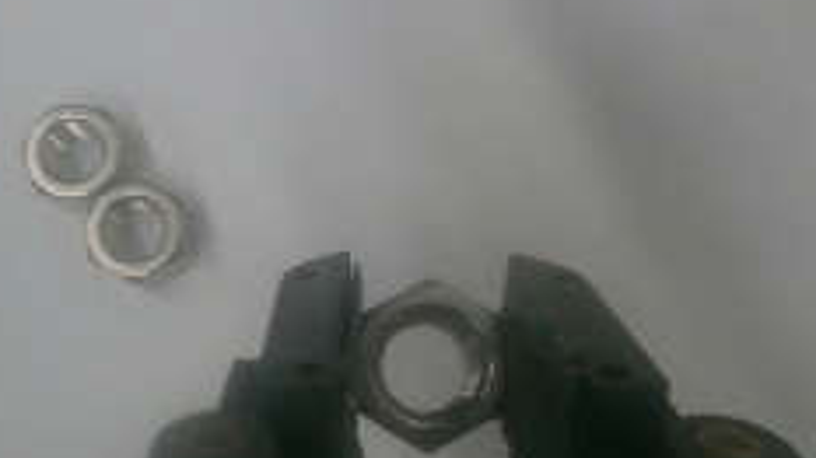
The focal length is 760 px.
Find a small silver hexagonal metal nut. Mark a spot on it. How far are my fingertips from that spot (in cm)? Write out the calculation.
Where the fingertips would meet: pixel (412, 323), depth: about 11.2 cm
Small silver hexagonal metal nut: pixel (422, 305), depth: about 9.1 cm
Ahead = object depth - fingertip depth = 9.1 - 11.2 = -2.1 cm
Right of the fingertips: about -0.1 cm
Down from the fingertips: about -0.3 cm
Distance = sqrt(ahead^2 + right^2 + down^2) = sqrt((-2.1)^2 + (-0.1)^2 + (-0.3)^2) = 2.1 cm
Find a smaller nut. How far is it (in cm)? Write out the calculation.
Location: (134, 256)
Edges: (87, 242), (183, 223)
Apparent size = sqrt((183 - 87)^2 + (242 - 223)^2) = 98 px
Physical size: about 2.2 cm
Distance = focal length * physical size / apparent size = 760 * 2.2 / 98 = 17.1 cm
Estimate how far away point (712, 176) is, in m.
0.177
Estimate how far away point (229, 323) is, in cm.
17.3
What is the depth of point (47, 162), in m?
0.171
